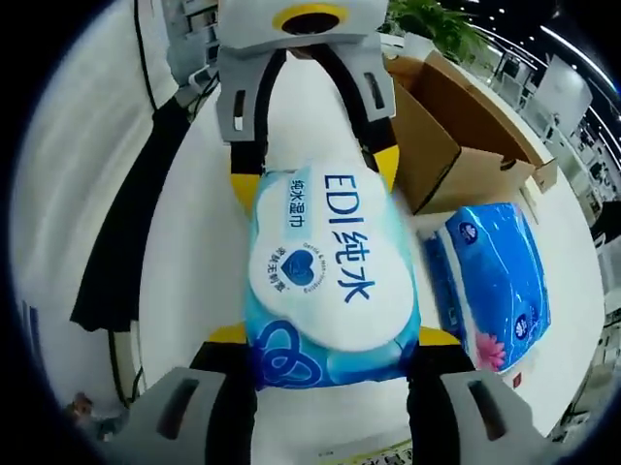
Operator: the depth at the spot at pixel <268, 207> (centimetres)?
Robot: The camera is 10.4 centimetres from the spot at pixel <268, 207>.
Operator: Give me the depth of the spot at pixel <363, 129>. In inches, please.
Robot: 4.7 inches, roughly.
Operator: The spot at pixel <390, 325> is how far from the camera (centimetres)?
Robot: Maybe 7.5 centimetres.
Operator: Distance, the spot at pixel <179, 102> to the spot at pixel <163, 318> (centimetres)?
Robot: I'd say 176.8 centimetres.
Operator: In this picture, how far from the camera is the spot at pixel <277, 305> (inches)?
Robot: Depth: 3.1 inches.
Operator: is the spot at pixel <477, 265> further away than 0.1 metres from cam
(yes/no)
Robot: yes
